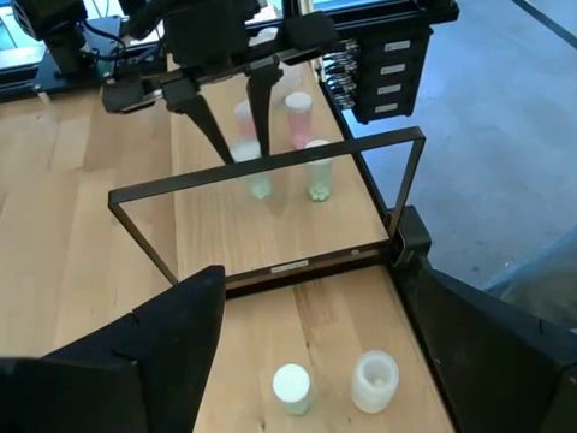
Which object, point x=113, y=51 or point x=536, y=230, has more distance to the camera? That's point x=536, y=230.
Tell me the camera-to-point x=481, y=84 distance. The camera is 193.8 centimeters from point x=481, y=84.
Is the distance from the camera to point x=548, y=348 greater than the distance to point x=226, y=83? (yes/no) No.
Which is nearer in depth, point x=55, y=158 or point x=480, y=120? Pretty sure it's point x=55, y=158.
